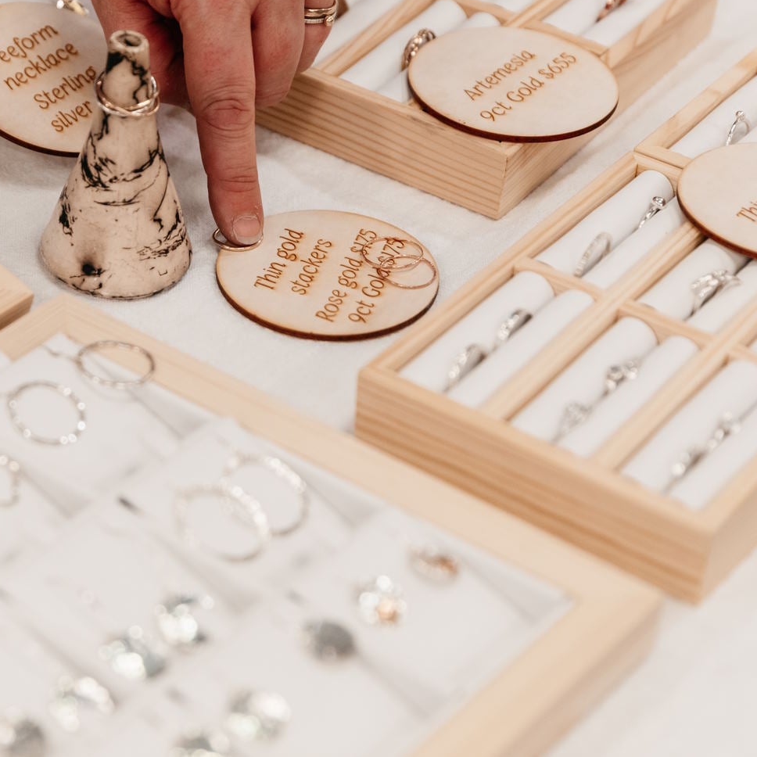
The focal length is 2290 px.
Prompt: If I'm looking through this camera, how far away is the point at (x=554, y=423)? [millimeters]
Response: 731

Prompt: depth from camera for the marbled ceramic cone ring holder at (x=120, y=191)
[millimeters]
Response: 778

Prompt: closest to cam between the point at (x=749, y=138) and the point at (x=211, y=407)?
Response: point at (x=211, y=407)

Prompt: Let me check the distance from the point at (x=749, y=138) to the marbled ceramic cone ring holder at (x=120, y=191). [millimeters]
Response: 245

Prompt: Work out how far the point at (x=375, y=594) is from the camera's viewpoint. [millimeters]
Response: 668

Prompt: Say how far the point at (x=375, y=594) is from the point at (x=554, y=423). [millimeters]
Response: 100

